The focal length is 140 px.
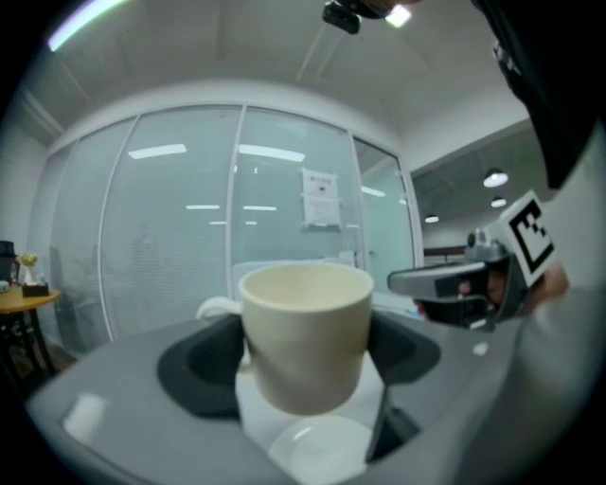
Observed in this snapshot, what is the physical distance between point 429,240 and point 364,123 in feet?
14.661

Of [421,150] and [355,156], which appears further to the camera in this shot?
[421,150]

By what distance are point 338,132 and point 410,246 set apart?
62.25 inches

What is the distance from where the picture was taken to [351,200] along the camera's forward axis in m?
1.193

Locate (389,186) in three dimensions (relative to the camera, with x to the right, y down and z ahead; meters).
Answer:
(1.071, -0.717, 1.566)

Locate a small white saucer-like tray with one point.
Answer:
[317, 447]

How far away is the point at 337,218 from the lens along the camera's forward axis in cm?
111.2

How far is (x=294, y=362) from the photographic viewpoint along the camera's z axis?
1.99 inches

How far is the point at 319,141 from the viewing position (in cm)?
114.5

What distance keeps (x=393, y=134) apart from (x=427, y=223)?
3.837 meters

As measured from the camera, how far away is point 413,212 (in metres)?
1.549

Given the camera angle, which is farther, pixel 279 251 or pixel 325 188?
pixel 325 188

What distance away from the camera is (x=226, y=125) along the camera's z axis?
33.90 inches

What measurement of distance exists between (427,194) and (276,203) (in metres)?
4.651

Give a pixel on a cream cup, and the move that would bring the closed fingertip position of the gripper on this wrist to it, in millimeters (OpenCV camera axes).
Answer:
(306, 334), offset (-7, -19, -62)

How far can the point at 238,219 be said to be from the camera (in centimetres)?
85.3

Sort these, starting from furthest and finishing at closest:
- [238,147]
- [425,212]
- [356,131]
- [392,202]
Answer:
[425,212]
[392,202]
[356,131]
[238,147]

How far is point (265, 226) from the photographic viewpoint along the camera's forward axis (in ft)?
2.995

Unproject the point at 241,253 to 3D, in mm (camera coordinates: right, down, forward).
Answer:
(-385, 63, 845)
